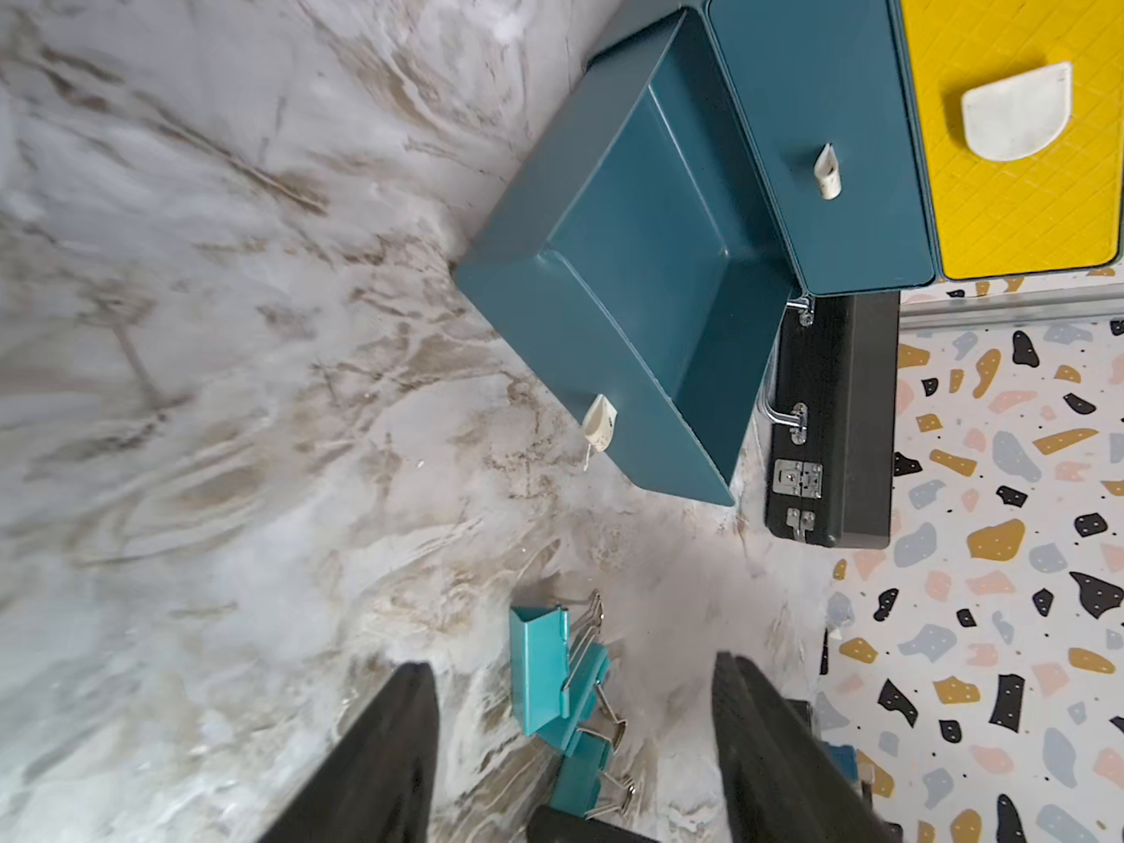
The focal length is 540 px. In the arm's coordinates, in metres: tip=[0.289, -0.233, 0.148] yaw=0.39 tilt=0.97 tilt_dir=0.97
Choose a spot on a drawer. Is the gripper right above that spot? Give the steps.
Drawer: pixel (803, 29)
Where the gripper would land: (265, 543)
Gap right in the image ~ 0.167 m
Gap up in the image ~ 0.192 m
Image right, in the arm's axes = (cos(yaw), sin(yaw)) = (cos(0.39), sin(0.39)) = (0.925, 0.380)
Image up, in the arm's axes = (-sin(yaw), cos(yaw)) = (-0.380, 0.925)
Move = gap right * image right + gap up * image up = 0.167 * (0.925, 0.380) + 0.192 * (-0.380, 0.925) = (0.082, 0.241) m
Target = tip + move = (0.289, -0.233) + (0.082, 0.241) = (0.371, 0.008) m
Length of the move = sqrt(0.082**2 + 0.241**2) = 0.255 m
Lined up (within 0.02 m)? 0.255 >= 0.02, so no
